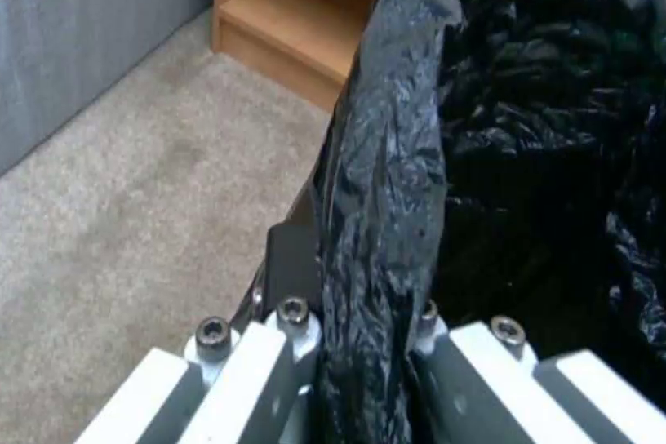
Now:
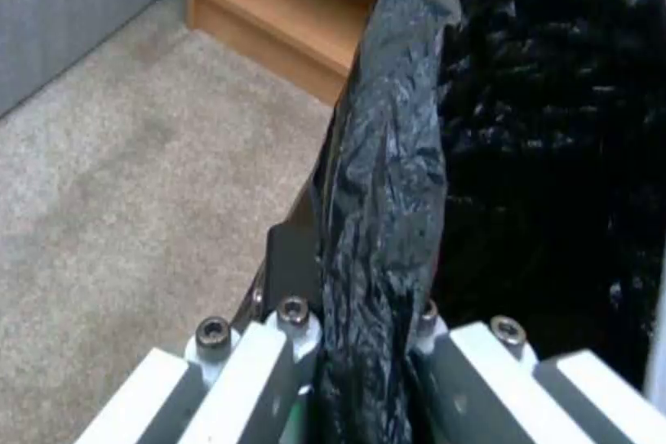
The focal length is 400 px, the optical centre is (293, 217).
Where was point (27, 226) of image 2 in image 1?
[70, 243]
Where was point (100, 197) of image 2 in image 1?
[136, 215]
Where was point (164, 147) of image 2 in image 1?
[193, 167]
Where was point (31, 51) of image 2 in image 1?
[71, 78]
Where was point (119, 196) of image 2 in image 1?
[153, 214]
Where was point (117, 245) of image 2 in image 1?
[153, 261]
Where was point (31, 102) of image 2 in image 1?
[70, 126]
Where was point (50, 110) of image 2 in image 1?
[87, 133]
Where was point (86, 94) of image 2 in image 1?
[120, 117]
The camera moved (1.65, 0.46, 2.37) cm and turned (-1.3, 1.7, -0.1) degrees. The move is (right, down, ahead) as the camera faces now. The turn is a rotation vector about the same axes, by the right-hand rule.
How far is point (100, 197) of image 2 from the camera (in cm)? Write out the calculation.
Match in image 1: (136, 215)
Lens distortion: small
Without the rotation = (136, 215) rotated by (1.3, -1.7, 0.1) degrees = (122, 206)
Disparity in x = 122 - 100 = 22 px
Pixels from centre = 122 - 293 = -171 px
Depth = (focal length × move right - pixels from centre × move ahead) / disparity = (400 × 1.65 - (-171) × 2.37) / 22 = (660 - (-405.27)) / 22 = 1065.27 / 22 = 48.4 cm
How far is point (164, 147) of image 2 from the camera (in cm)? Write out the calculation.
Match in image 1: (193, 167)
Lens distortion: small, but non-square pixels can throw off triangulation
Depth ≈ 54.1 cm
